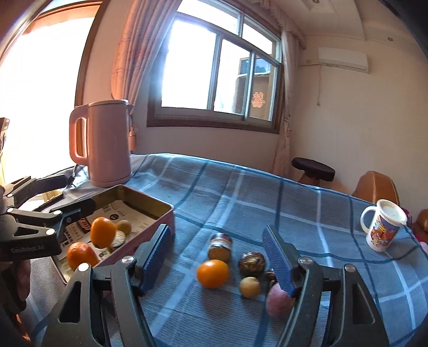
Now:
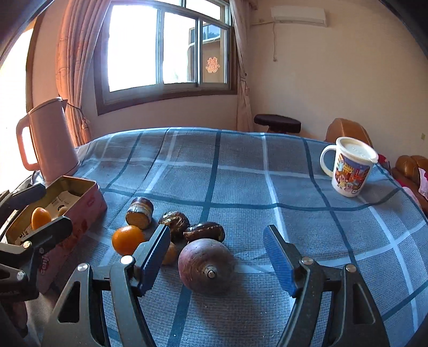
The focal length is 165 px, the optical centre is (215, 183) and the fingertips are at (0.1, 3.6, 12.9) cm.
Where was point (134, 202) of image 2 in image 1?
[218, 237]
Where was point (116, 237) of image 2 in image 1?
[203, 270]
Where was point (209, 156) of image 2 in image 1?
[273, 201]
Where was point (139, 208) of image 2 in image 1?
[225, 244]
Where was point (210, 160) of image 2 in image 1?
[274, 206]
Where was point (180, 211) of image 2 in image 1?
[256, 251]
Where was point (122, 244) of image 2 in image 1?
[209, 277]
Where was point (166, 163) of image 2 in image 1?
[233, 201]
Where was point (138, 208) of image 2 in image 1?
[224, 244]
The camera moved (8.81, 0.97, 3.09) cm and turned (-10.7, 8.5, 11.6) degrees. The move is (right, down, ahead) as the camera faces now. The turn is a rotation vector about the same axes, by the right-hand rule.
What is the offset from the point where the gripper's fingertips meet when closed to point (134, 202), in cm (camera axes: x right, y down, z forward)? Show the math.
In image 1: (218, 237)
Lens distortion: too large to triangulate
Depth ≈ 19.7 cm
Right of the camera ≈ -10.7 cm
Down from the camera ≈ 2.5 cm
From the fingertips = (right, down, depth) − fingertips = (-10.7, 2.5, 19.7) − (0.1, 3.6, 12.9) = (-10.8, -1.1, 6.8) cm
Between the fingers? no
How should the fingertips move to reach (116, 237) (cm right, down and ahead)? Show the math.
In image 1: (203, 270)
Lens distortion: too large to triangulate
Depth ≈ 14.9 cm
Right of the camera ≈ -10.9 cm
Down from the camera ≈ 5.9 cm
From the fingertips = (right, down, depth) − fingertips = (-10.9, 5.9, 14.9) − (0.1, 3.6, 12.9) = (-11.0, 2.3, 2.0) cm
Between the fingers? no
